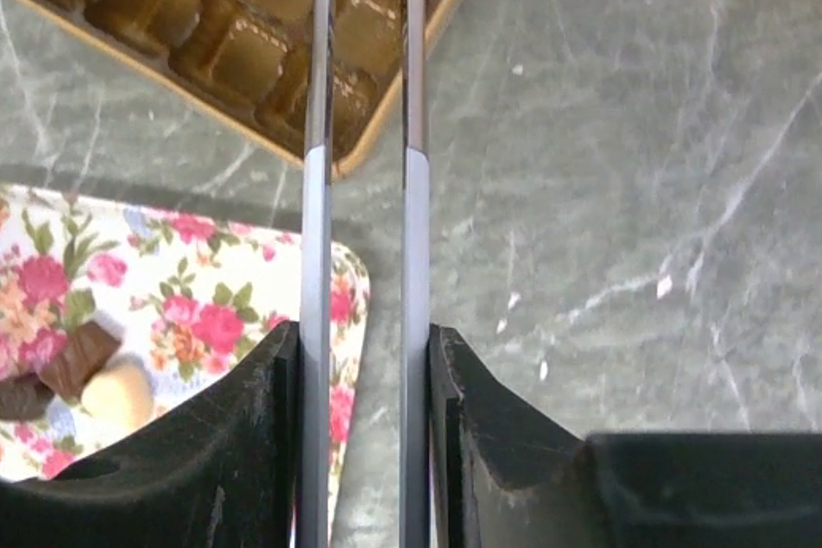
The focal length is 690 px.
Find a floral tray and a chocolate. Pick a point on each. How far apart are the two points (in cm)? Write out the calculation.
Floral tray: at (51, 260), depth ≈ 34.5 cm
Chocolate: at (92, 344), depth ≈ 33.2 cm
Difference across the image ≈ 4.8 cm
Depth difference = 34.5 − 33.2 = 1.3 cm
Total distance = √(difference across the image² + depth difference²) = √(4.8² + 1.3²) = 5.0 cm
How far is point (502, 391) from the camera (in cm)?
10.4
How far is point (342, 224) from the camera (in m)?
0.350
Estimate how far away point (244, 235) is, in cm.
34.1
